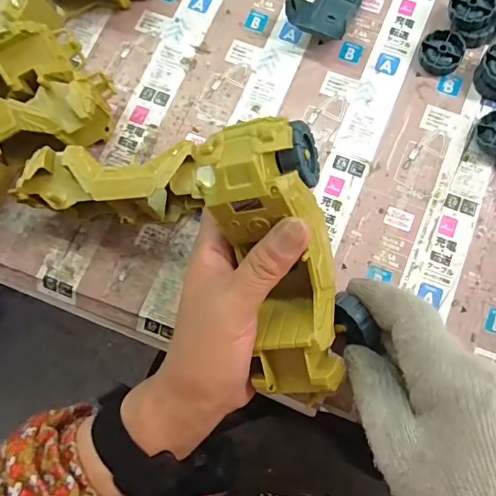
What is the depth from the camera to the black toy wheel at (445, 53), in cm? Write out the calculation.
Edge pixels: (418, 53), (465, 53)
Actual size across the line of sight ~ 4.3 cm
Size in pixels = 465 - 418 = 47 px
Focal length ~ 440 px
Depth = focal length * actual size / size in pixels = 440 * 4.3 / 47 = 40.3 cm
